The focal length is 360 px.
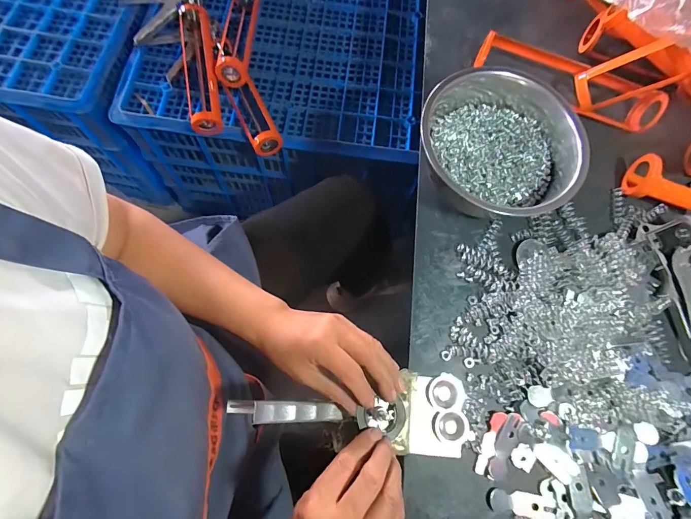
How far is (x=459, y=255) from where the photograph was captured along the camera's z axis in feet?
1.406

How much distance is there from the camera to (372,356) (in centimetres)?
32.6

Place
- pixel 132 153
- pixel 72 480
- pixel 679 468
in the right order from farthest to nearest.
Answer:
1. pixel 132 153
2. pixel 679 468
3. pixel 72 480

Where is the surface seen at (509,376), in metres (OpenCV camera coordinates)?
(0.175, 0.125, 0.386)

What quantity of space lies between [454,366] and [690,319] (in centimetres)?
28.6

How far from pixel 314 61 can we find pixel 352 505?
0.772 meters

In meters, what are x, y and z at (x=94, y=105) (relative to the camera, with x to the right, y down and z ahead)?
(-0.487, -0.298, 0.699)

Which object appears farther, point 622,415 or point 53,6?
point 53,6

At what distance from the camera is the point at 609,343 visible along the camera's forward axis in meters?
0.380

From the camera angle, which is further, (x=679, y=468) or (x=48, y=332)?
(x=679, y=468)

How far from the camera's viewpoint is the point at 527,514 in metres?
0.352

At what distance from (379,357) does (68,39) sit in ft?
2.911

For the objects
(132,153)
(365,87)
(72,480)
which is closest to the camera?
(72,480)

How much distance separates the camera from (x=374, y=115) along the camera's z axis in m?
0.710

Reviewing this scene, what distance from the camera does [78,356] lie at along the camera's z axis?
21.3cm

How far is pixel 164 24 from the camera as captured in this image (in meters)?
0.716

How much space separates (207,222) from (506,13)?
0.542 metres

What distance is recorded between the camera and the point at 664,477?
36.1 centimetres

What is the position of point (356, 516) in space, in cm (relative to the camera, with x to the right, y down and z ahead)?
(0.8, 18.9, 26.6)

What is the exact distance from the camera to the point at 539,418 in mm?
372

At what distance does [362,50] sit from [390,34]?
77 millimetres

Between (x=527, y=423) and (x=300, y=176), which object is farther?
(x=300, y=176)

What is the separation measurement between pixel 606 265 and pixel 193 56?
0.787 metres
